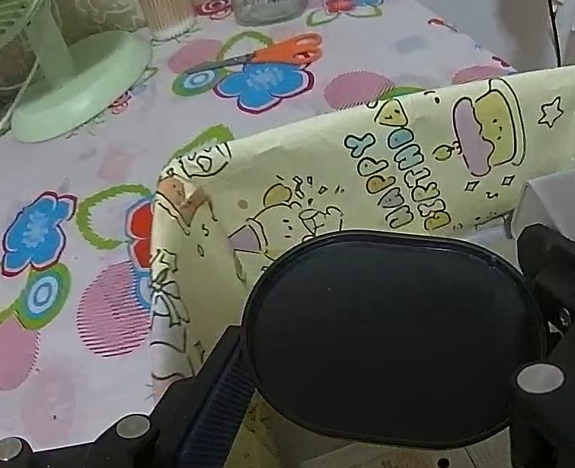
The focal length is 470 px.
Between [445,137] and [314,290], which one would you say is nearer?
[314,290]

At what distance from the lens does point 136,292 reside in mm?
269

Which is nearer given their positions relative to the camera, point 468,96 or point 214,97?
point 468,96

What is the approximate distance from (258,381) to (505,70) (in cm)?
32.6

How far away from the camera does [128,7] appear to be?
19.95 inches

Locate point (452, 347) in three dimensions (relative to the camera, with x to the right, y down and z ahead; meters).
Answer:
(0.037, 0.027, 0.102)

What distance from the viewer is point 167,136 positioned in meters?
0.359

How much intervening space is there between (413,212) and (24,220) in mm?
306

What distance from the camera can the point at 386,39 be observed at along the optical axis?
0.382 m

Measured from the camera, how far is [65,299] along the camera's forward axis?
280 millimetres

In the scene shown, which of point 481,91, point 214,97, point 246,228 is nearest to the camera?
point 481,91

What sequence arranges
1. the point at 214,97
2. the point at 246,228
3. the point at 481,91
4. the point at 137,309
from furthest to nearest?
the point at 214,97 > the point at 137,309 > the point at 246,228 > the point at 481,91

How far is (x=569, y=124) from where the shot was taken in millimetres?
179

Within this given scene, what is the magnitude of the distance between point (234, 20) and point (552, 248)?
45.9 cm

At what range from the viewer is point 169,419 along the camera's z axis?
8.3 centimetres

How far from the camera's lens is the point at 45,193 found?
356mm

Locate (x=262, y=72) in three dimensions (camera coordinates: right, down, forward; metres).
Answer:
(-0.025, -0.137, 0.387)

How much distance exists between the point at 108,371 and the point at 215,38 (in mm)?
344

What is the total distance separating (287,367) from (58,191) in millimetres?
316

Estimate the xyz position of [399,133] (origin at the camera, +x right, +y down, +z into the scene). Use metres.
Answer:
(0.042, -0.038, 0.173)

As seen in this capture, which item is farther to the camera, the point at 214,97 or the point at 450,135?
the point at 214,97

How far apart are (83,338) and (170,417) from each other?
20.2 cm

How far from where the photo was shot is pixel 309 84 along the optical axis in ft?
1.173
